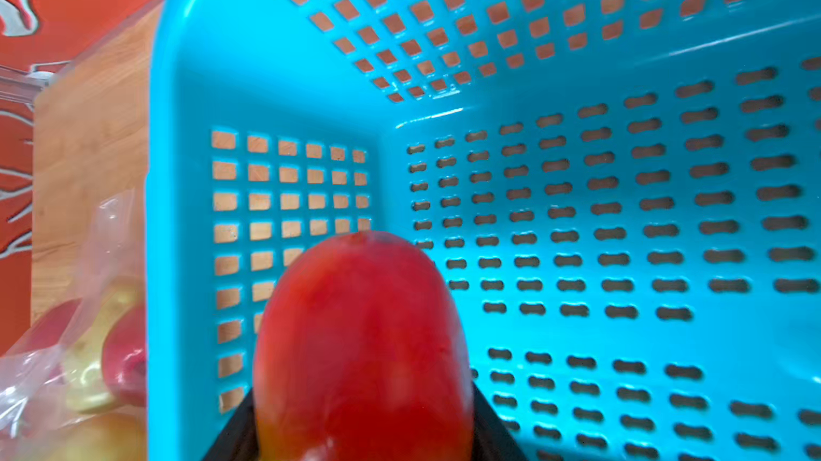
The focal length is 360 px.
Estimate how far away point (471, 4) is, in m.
0.117
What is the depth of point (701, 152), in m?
0.124
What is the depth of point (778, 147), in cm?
11.4
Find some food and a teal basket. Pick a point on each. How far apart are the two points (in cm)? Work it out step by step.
Food: pixel (363, 386), depth ≈ 6.1 cm
Teal basket: pixel (567, 79), depth ≈ 14.6 cm
Difference across the image ≈ 11.0 cm
Depth difference = 14.6 - 6.1 = 8.5 cm
Distance = √(difference across the image² + depth difference²) = √(11.0² + 8.5²) = 13.9 cm
